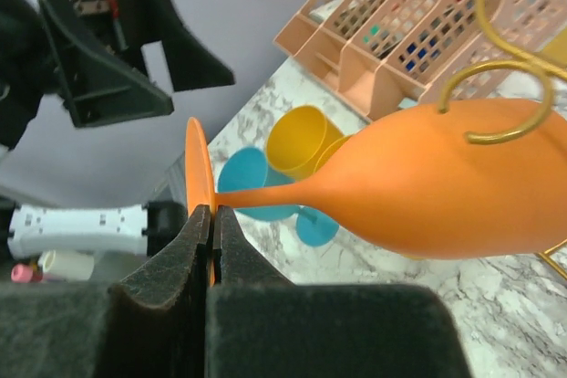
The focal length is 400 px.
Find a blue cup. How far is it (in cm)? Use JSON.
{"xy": [316, 226], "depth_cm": 57.4}
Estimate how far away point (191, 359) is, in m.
0.061
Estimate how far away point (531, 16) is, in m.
0.439
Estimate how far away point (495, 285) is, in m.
0.394
